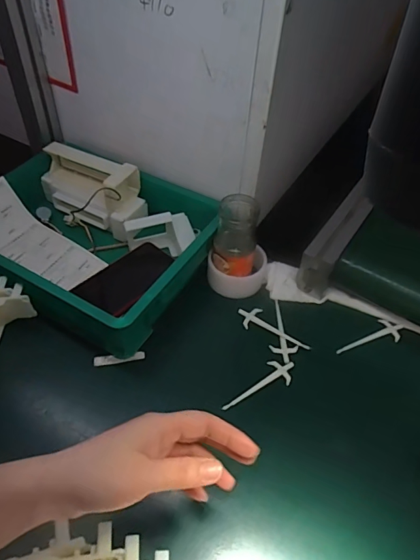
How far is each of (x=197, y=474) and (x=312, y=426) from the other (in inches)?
9.94

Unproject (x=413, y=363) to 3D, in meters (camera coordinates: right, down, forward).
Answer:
(0.260, 0.106, 0.545)

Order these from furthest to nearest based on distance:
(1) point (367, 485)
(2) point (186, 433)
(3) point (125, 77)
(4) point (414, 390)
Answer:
(3) point (125, 77) → (4) point (414, 390) → (1) point (367, 485) → (2) point (186, 433)

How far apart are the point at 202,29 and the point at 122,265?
0.36 m

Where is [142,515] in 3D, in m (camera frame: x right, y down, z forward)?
(-0.058, 0.200, 0.359)

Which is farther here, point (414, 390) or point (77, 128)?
point (77, 128)

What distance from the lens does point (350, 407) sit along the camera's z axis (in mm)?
513

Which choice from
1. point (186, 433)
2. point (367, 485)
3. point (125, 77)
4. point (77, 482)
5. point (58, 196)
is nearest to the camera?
point (77, 482)

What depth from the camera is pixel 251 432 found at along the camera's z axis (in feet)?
1.58

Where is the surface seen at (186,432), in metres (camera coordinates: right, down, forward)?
(-0.018, 0.115, 0.319)

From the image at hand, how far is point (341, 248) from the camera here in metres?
0.56

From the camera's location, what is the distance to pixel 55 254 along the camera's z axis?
61.9 cm

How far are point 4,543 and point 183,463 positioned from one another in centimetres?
14.2

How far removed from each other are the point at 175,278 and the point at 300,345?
0.601 feet

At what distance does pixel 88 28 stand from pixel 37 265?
0.34 meters

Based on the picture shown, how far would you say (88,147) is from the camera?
722 millimetres

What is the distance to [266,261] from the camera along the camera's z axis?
2.007 feet

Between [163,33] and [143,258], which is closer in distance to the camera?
[163,33]

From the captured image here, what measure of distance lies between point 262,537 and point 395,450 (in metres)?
0.19

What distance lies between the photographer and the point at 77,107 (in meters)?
0.68

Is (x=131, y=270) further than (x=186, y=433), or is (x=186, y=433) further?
(x=131, y=270)

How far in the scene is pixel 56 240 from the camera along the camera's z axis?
0.63 meters

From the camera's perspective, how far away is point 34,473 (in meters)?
0.29
